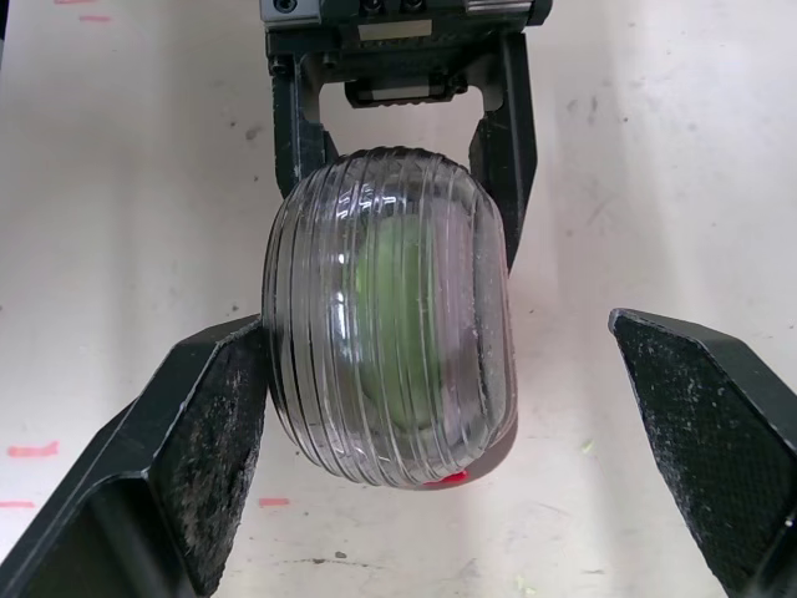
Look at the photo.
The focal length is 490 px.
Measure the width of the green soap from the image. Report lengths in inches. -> 0.5 in
